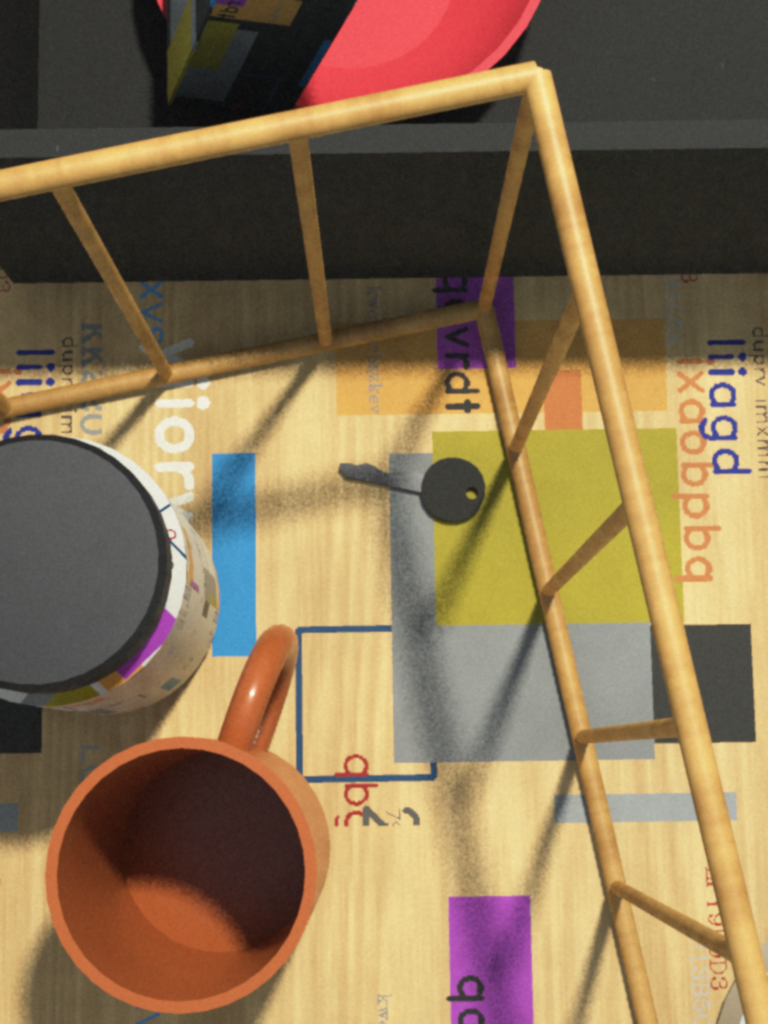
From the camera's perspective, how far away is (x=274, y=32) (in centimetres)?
47.5

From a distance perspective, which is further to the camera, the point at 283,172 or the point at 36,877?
the point at 36,877

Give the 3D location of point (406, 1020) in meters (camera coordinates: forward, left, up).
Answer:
(0.537, -0.007, -0.161)

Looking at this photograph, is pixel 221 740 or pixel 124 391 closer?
pixel 221 740

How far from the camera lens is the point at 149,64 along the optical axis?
57.8 cm

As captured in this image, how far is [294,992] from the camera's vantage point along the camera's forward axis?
53.8cm

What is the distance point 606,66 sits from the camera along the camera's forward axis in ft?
1.897

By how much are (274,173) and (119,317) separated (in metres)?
0.122

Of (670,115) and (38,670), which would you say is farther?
(670,115)

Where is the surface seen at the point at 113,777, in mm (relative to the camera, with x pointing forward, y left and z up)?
(455, 73, -71)

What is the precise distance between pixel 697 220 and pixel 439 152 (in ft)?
0.332

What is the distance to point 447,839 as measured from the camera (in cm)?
54.5

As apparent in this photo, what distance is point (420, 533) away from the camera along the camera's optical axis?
0.559 meters

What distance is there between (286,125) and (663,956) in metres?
0.305

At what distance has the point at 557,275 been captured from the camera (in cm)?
57.0

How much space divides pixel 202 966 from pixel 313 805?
5.7cm

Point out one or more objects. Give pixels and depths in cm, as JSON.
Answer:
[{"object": "mug", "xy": [193, 855], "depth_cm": 54.0}]

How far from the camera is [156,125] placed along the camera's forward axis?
0.575m
